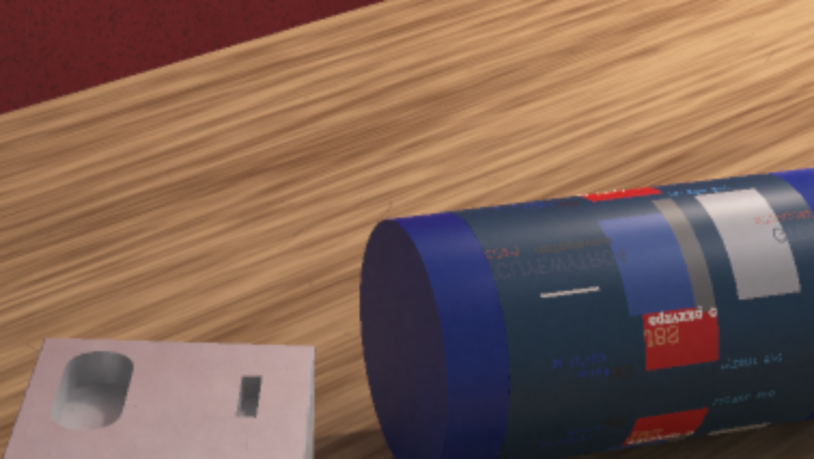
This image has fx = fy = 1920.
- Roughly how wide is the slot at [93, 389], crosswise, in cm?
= 1.5
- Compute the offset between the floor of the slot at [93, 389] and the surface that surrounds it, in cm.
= 0.8
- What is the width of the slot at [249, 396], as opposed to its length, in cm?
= 0.4
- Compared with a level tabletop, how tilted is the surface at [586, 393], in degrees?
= 90
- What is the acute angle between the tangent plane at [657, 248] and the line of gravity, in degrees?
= 59
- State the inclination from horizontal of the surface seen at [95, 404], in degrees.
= 0
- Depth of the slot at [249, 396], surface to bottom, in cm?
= 0.5
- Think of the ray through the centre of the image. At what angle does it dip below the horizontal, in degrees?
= 25
